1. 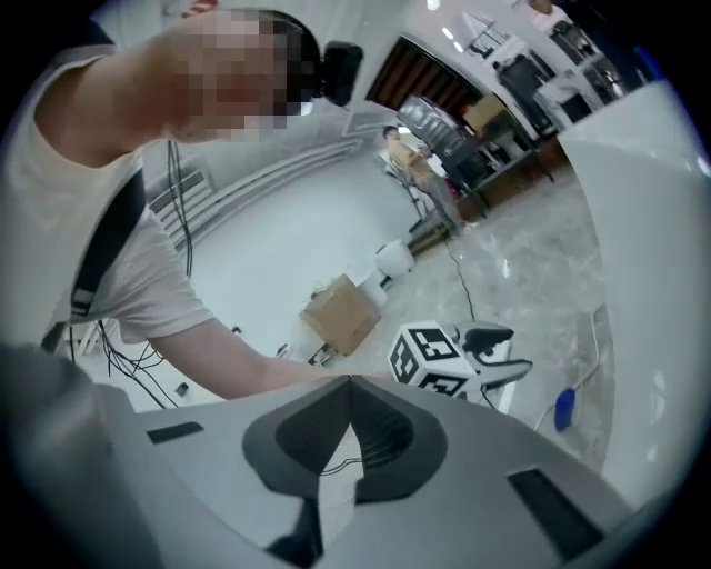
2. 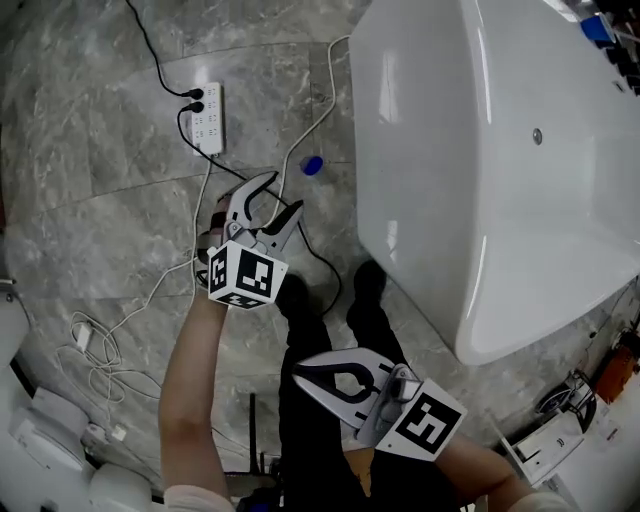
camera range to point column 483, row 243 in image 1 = 1.3 m
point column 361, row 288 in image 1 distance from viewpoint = 2.0 m
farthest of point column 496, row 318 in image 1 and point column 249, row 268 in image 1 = point column 249, row 268 in image 1
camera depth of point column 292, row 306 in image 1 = 2.3 m
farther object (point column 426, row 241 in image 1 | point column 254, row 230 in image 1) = point column 426, row 241 in image 1
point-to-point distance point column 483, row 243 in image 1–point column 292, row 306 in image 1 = 2.4 m
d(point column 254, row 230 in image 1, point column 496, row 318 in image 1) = 2.9 m
